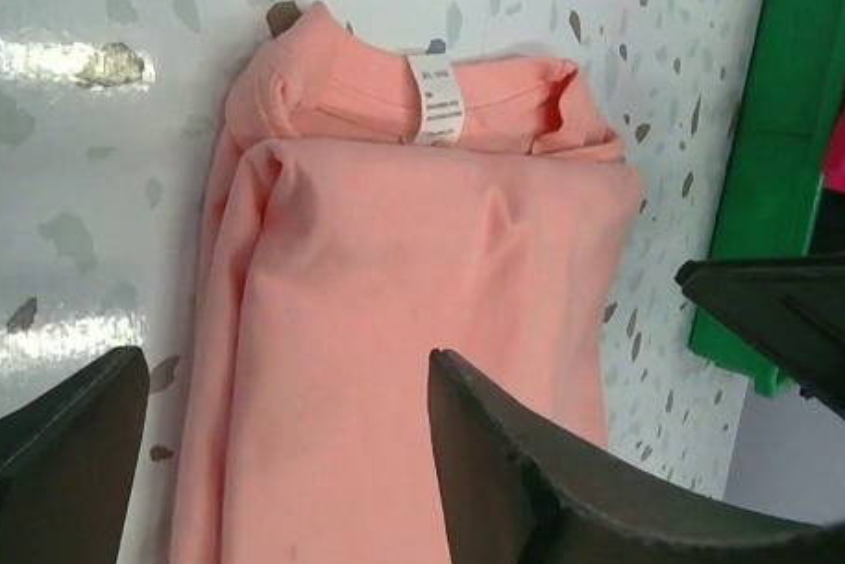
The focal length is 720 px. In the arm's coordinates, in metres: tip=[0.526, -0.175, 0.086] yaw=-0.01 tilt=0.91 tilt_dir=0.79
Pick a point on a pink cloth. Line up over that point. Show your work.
Pink cloth: at (359, 254)
Spot straight below the gripper: (119, 283)
Gap right in the image: about 0.062 m
Gap up in the image: about 0.004 m
Image right, in the arm's axes = (cos(yaw), sin(yaw)) = (cos(-0.01), sin(-0.01)) = (1.000, -0.010)
Image up, in the arm's axes = (-sin(yaw), cos(yaw)) = (0.010, 1.000)
Move = gap right * image right + gap up * image up = 0.062 * (1.000, -0.010) + 0.004 * (0.010, 1.000) = (0.062, 0.003) m
Goal = tip + move = (0.526, -0.175) + (0.062, 0.003) = (0.588, -0.172) m
Length of the move = sqrt(0.062^2 + 0.003^2) = 0.062 m
Lined up to begin with (within 0.02 m)? 0.062 >= 0.02, so no
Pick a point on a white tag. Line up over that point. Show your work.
White tag: at (442, 100)
Spot straight below the gripper: (119, 283)
Gap right in the image: about 0.125 m
Gap up in the image: about 0.046 m
Image right, in the arm's axes = (cos(yaw), sin(yaw)) = (cos(-0.01), sin(-0.01)) = (1.000, -0.010)
Image up, in the arm's axes = (-sin(yaw), cos(yaw)) = (0.010, 1.000)
Move = gap right * image right + gap up * image up = 0.125 * (1.000, -0.010) + 0.046 * (0.010, 1.000) = (0.125, 0.045) m
Goal = tip + move = (0.526, -0.175) + (0.125, 0.045) = (0.651, -0.130) m
Length of the move = sqrt(0.125^2 + 0.045^2) = 0.133 m
Lined up to begin with (within 0.02 m)? 0.133 >= 0.02, so no
